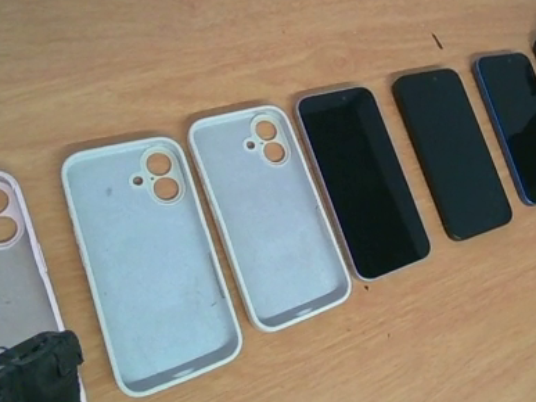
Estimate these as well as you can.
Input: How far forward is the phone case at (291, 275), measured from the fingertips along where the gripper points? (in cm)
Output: 23.1
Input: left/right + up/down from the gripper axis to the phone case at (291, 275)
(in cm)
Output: left 3.2 / down 15.1
